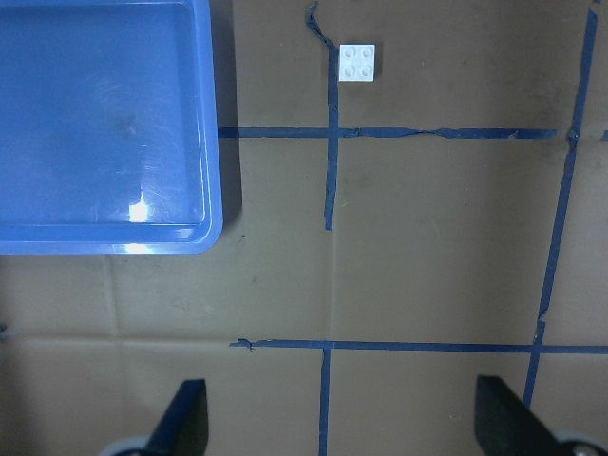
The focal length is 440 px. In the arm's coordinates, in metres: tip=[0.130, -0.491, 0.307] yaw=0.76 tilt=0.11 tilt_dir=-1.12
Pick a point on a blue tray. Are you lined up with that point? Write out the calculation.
Blue tray: pixel (110, 166)
Spot straight below the gripper: (327, 217)
Gap right in the picture: about -0.225 m
Gap up in the picture: about 0.059 m
Picture right, in the arm's axes = (cos(yaw), sin(yaw)) = (cos(0.76), sin(0.76)) = (0.725, 0.689)
Picture up, in the arm's axes = (-sin(yaw), cos(yaw)) = (-0.689, 0.725)
Move = gap right * picture right + gap up * picture up = -0.225 * (0.725, 0.689) + 0.059 * (-0.689, 0.725) = (-0.204, -0.112) m
Goal = tip + move = (0.130, -0.491) + (-0.204, -0.112) = (-0.074, -0.603) m
Length of the move = sqrt((-0.204)^2 + (-0.112)^2) = 0.233 m
Lined up (within 0.02 m)? 0.233 >= 0.02, so no
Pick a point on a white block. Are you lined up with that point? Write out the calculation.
White block: pixel (355, 56)
Spot straight below the gripper: (327, 217)
Gap right in the picture: about 0.028 m
Gap up in the picture: about 0.156 m
Picture right, in the arm's axes = (cos(yaw), sin(yaw)) = (cos(0.76), sin(0.76)) = (0.725, 0.689)
Picture up, in the arm's axes = (-sin(yaw), cos(yaw)) = (-0.689, 0.725)
Move = gap right * picture right + gap up * picture up = 0.028 * (0.725, 0.689) + 0.156 * (-0.689, 0.725) = (-0.087, 0.132) m
Goal = tip + move = (0.130, -0.491) + (-0.087, 0.132) = (0.043, -0.359) m
Length of the move = sqrt((-0.087)^2 + 0.132^2) = 0.158 m
Lined up (within 0.02 m)? 0.158 >= 0.02, so no
